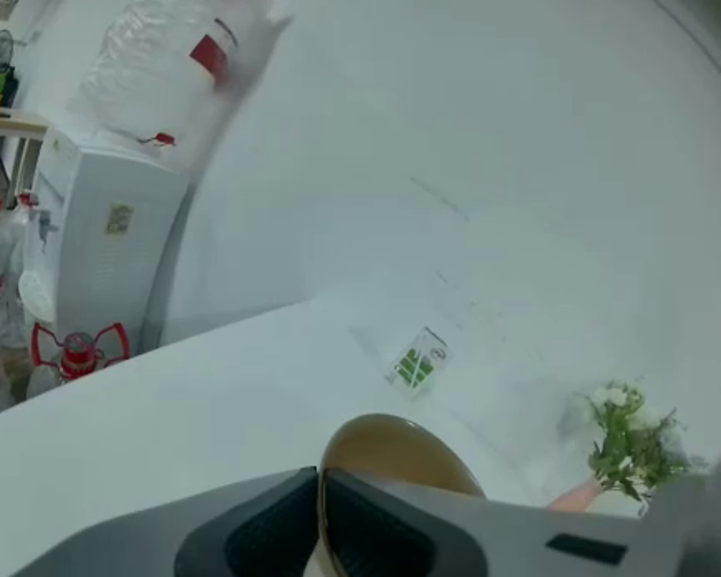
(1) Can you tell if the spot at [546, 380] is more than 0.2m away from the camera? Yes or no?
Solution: Yes
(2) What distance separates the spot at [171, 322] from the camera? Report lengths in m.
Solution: 0.594
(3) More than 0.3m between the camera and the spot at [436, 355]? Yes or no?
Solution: Yes
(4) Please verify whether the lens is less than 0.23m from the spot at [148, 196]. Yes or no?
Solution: No
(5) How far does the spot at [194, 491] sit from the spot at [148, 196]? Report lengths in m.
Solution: 0.609
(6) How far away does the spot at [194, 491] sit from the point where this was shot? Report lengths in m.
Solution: 0.091
